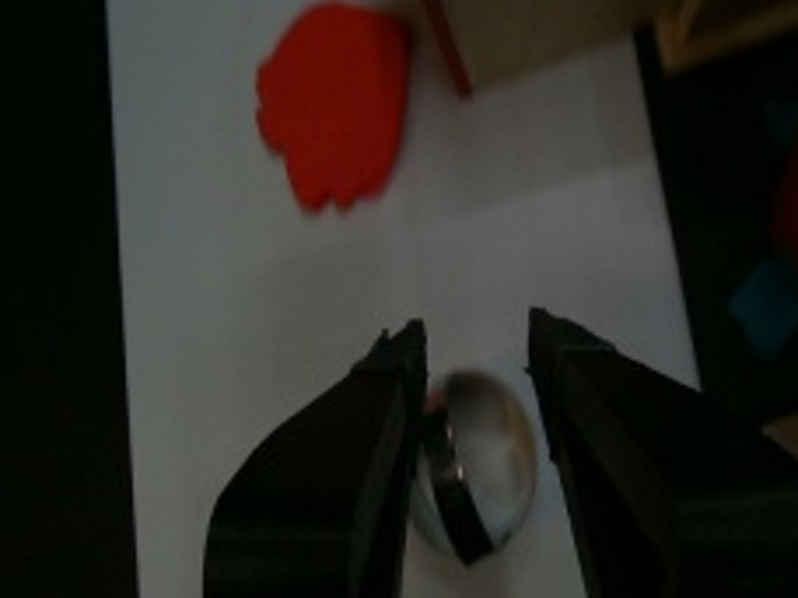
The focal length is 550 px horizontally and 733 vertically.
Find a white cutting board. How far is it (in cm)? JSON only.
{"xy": [211, 354], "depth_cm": 26.1}
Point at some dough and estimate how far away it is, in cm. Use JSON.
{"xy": [344, 99], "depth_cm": 26.2}
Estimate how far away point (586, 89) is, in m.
0.247
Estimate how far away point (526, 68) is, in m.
0.248
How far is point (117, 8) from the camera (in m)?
0.298
